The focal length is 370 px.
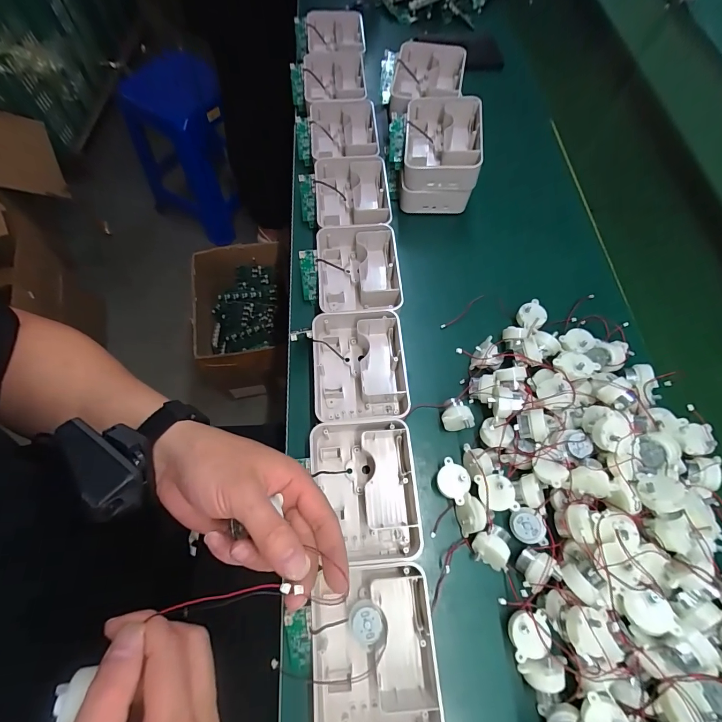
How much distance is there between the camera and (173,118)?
1055 millimetres

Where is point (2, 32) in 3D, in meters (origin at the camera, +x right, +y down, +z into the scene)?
(-1.047, -0.961, 1.072)

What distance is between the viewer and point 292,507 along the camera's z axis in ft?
0.86

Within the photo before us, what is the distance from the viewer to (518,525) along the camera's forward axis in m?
0.35

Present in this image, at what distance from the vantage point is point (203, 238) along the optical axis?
4.879 feet

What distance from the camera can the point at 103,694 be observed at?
18.2cm

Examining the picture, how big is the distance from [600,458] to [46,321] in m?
0.54

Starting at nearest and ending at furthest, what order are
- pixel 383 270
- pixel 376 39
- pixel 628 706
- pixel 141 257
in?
pixel 628 706
pixel 383 270
pixel 376 39
pixel 141 257

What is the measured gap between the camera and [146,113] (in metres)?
1.12

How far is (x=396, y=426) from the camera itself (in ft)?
1.21

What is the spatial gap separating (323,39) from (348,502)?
2.572 ft

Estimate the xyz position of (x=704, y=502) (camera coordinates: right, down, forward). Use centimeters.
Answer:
(31.1, 12.8, 33.2)

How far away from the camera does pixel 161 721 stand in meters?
0.18

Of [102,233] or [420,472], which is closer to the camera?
[420,472]

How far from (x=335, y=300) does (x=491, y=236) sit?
0.28 meters

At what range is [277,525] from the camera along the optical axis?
8.82 inches

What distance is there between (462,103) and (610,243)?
756mm

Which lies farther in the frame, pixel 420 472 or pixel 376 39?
pixel 376 39

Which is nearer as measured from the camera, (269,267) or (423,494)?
(423,494)

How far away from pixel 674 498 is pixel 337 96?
68.1 cm

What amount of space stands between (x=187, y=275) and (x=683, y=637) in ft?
5.23

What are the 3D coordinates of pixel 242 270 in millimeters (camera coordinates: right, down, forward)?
(-348, -264, 1074)

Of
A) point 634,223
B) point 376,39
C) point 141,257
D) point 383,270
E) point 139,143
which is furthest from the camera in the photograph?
point 141,257
